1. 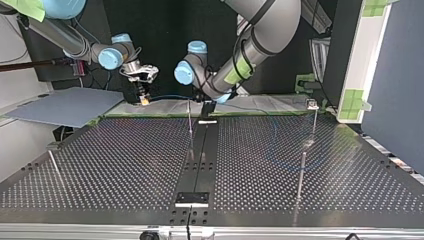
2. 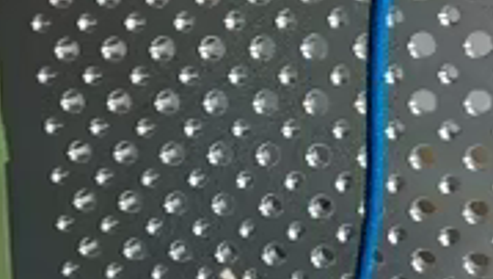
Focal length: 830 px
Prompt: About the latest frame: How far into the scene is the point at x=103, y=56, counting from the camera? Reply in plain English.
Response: The z-distance from the camera to the point at x=103, y=56 is 13.3 inches.

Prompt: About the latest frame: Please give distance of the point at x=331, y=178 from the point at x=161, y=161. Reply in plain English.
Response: Straight-line distance, the point at x=331, y=178 to the point at x=161, y=161: 2.7 inches.

